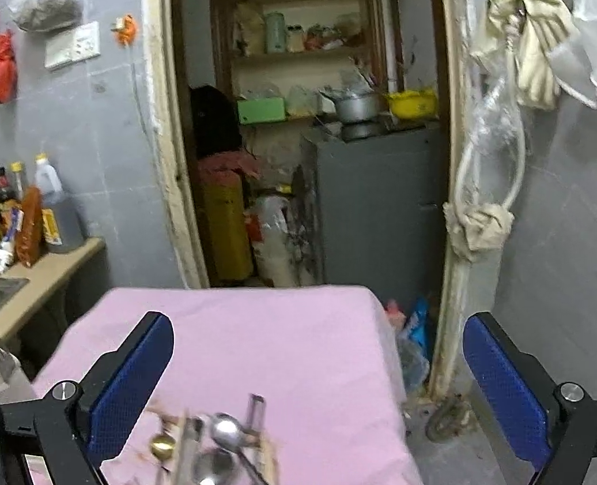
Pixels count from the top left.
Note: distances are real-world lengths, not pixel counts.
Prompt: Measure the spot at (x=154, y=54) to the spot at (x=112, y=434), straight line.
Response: Just about 32.0 inches.

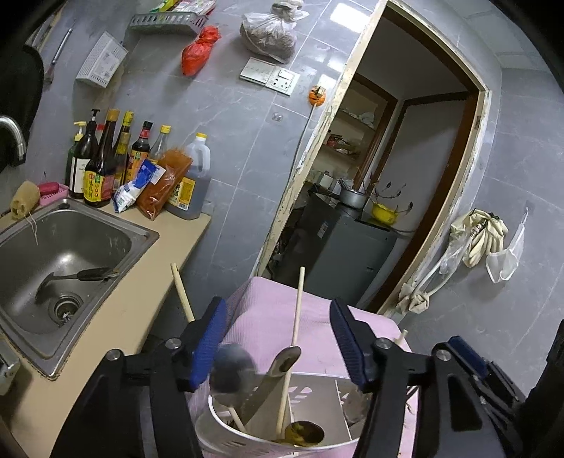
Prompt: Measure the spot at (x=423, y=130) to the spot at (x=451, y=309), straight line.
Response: Just about 51.8 inches.

